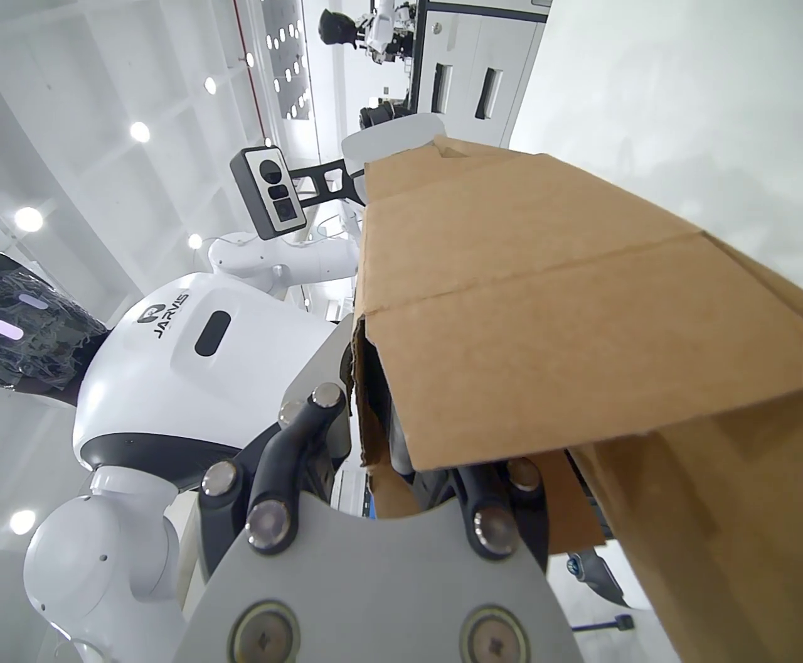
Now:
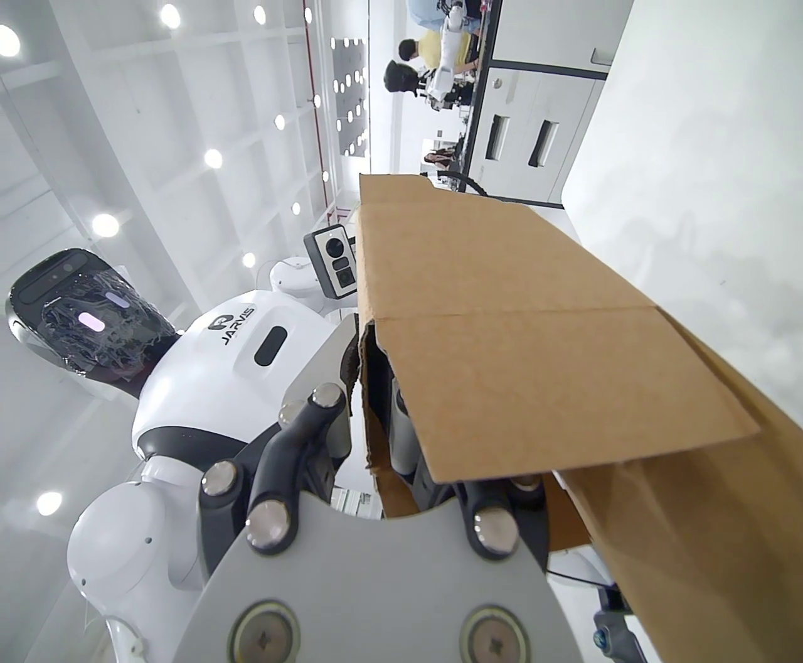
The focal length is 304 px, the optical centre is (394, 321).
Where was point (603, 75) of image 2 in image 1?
[543, 17]
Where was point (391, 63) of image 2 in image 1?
[325, 12]
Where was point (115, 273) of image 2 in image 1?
[26, 271]
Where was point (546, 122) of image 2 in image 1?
[489, 70]
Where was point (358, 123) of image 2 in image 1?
[298, 83]
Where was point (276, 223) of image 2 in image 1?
[220, 198]
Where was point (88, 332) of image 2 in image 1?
[6, 341]
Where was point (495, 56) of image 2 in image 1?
[433, 1]
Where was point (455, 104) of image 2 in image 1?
[398, 56]
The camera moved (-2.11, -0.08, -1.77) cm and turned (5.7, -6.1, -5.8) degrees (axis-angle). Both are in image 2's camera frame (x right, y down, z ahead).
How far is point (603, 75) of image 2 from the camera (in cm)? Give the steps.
In image 1: (543, 17)
Lens distortion: too large to triangulate
Estimated depth: about 68.8 cm
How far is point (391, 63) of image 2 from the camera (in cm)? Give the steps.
In image 1: (325, 12)
Lens distortion: too large to triangulate
Estimated depth: about 200.0 cm
